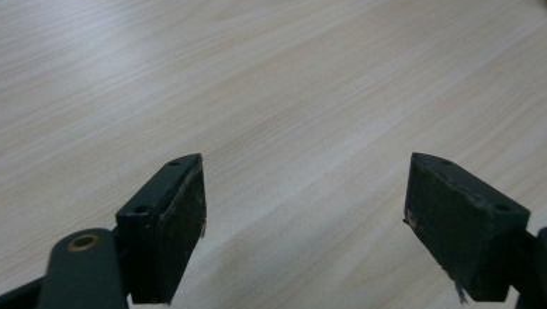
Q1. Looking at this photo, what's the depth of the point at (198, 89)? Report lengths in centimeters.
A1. 17.1

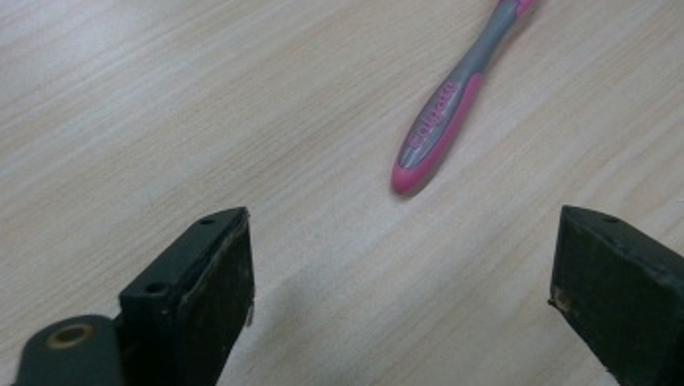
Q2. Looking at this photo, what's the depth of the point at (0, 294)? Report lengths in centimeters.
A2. 11.9

